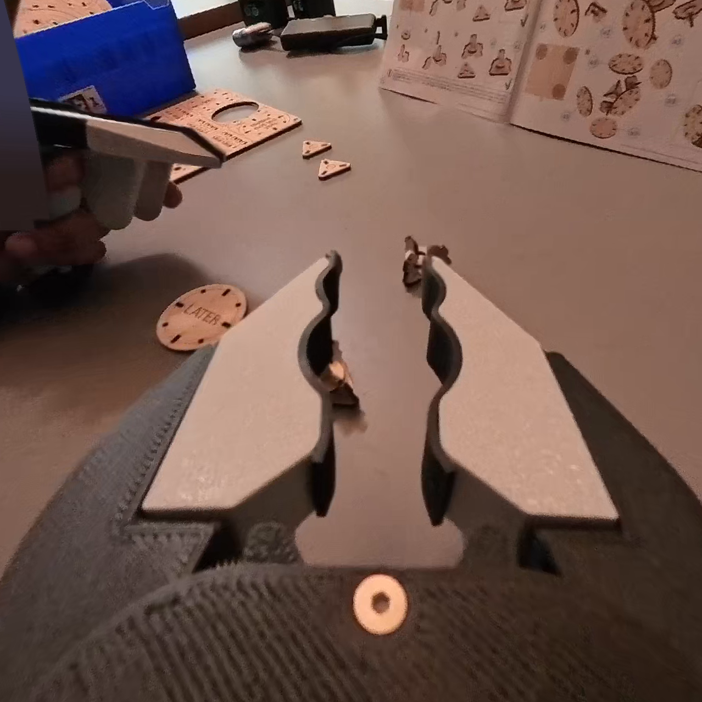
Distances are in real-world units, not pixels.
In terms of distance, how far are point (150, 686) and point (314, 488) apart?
3.2 cm

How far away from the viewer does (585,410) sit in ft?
0.257

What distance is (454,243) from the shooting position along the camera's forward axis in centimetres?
27.4

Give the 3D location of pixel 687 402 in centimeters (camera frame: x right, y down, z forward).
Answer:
(14.4, 2.1, 18.2)

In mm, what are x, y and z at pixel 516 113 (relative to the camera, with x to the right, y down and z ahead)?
(144, -206, 352)

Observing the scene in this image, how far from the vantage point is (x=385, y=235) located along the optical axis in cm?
29.1

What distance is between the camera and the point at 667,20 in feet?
0.838

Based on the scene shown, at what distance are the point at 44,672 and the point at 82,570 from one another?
0.034 feet

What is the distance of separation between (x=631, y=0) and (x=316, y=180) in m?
0.258

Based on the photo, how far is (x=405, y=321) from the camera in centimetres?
24.1

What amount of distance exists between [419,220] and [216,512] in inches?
10.35

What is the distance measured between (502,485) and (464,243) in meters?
0.229

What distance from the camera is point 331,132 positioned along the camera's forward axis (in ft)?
1.338

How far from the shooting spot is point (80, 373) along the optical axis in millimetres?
259

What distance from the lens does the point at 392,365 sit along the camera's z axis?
0.223m

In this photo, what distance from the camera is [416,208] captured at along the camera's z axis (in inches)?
11.98

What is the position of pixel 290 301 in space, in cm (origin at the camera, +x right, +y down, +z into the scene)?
(-1.4, -1.3, 10.9)
